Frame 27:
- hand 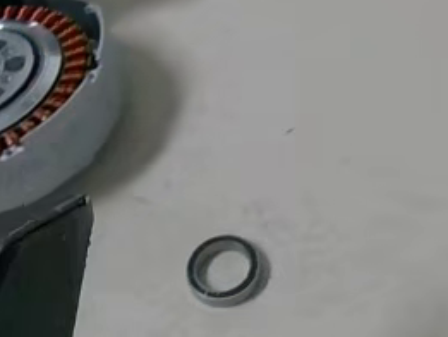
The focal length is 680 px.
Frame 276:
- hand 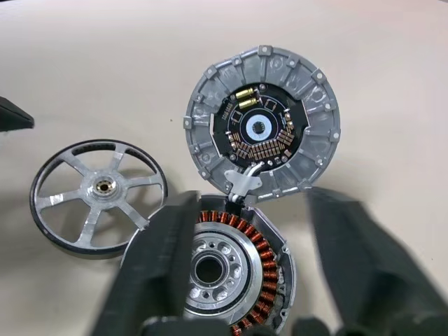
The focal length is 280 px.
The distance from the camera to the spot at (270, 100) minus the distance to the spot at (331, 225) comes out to 7.6 cm.
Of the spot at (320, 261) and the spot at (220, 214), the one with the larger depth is the spot at (220, 214).
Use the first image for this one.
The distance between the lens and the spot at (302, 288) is 17.8 cm.
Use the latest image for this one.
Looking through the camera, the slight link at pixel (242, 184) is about 17.3 cm away.
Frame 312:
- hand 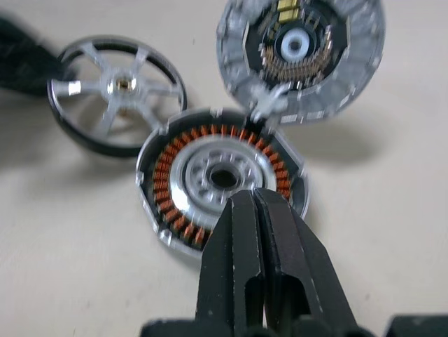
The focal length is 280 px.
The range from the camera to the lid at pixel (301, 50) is 16.2 cm.
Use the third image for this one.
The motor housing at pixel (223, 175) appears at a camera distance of 15.8 cm.
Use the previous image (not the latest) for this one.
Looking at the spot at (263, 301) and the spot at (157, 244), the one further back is the spot at (263, 301).
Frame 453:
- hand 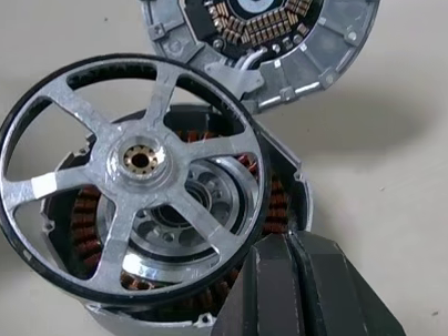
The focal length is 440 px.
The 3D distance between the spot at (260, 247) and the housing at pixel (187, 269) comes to 4.4 cm.
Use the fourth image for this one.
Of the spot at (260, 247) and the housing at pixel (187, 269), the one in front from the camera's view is the spot at (260, 247).
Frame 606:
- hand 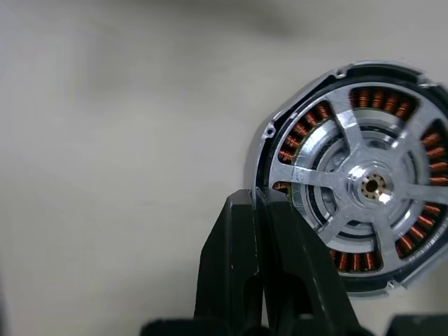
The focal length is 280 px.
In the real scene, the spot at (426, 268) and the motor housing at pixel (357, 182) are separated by 5.0 cm, point to point.
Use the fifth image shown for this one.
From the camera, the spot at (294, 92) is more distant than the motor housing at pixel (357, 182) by 2.1 cm.
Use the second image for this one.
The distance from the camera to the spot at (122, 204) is 17.9 cm.
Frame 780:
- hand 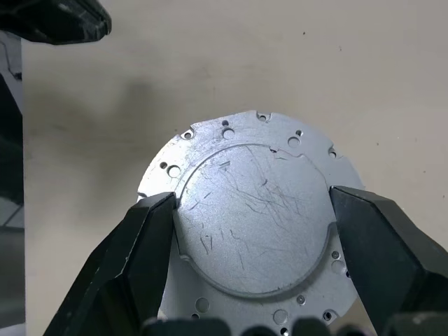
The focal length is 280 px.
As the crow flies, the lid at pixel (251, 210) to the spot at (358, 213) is 3.3 cm.
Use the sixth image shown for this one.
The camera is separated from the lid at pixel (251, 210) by 9.5 cm.
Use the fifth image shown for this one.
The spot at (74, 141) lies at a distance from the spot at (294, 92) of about 9.9 cm.
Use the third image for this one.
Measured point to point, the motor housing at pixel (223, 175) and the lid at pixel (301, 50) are 8.7 cm apart.
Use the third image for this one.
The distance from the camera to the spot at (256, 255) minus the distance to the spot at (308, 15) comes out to -9.0 cm.
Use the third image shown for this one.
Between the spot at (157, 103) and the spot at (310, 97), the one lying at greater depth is the spot at (157, 103).
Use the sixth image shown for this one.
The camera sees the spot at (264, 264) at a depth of 8.9 cm.
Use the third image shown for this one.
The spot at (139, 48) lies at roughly 19.1 cm from the camera.
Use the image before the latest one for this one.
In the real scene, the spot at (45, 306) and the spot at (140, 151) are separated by 7.0 cm, point to point.
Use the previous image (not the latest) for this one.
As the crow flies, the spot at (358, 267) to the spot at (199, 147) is 8.5 cm.
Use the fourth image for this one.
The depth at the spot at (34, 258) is 10.9 cm.
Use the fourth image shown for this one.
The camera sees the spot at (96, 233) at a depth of 14.3 cm.
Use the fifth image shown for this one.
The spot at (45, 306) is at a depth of 10.5 cm.
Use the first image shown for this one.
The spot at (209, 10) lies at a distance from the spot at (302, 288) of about 12.8 cm.
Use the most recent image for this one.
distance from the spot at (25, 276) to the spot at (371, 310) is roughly 15.2 cm
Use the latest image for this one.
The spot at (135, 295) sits 6.3 cm from the camera.
